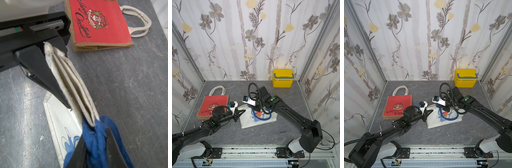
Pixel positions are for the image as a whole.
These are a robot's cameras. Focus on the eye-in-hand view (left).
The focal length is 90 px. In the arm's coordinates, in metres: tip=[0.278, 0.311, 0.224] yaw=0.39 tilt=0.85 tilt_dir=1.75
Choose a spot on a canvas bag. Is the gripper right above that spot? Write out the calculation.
Canvas bag: at (71, 81)
Going straight down, the gripper lands at: (95, 135)
Error right in the image ≈ -0.029 m
Error up in the image ≈ 0.044 m
Image right, in the arm's axes = (cos(yaw), sin(yaw)) = (cos(0.39), sin(0.39)) = (0.925, 0.380)
Image up, in the arm's axes = (-sin(yaw), cos(yaw)) = (-0.380, 0.925)
Move = error right · image right + error up · image up = -0.029 · (0.925, 0.380) + 0.044 · (-0.380, 0.925) = (-0.044, 0.030) m
New position = tip + move = (0.278, 0.311) + (-0.044, 0.030) = (0.234, 0.341) m
Distance to move = √((-0.044)² + 0.030²) = 0.053 m
Lined up (within 0.02 m)? 0.053 ≥ 0.02, so no
